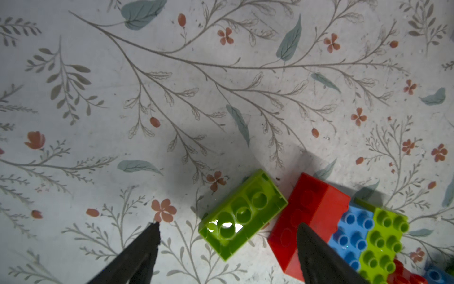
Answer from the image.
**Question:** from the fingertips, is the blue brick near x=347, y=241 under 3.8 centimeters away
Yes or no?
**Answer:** No

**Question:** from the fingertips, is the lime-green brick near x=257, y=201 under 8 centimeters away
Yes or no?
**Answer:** Yes

